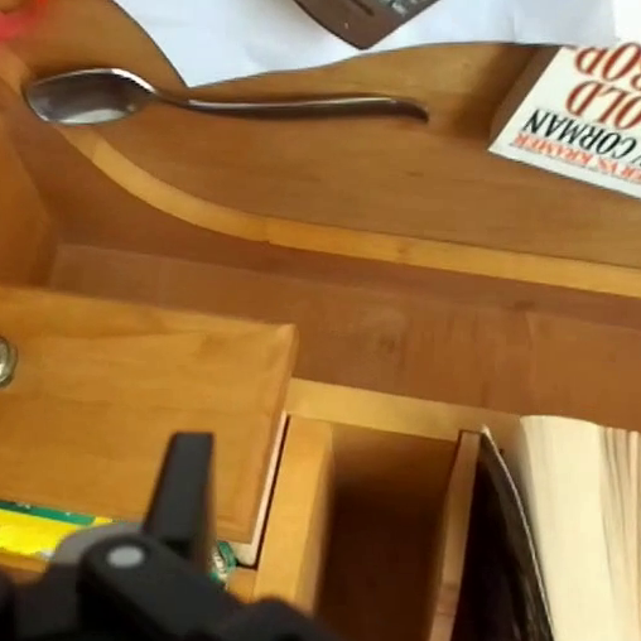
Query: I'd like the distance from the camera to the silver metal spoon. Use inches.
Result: 18.6 inches.
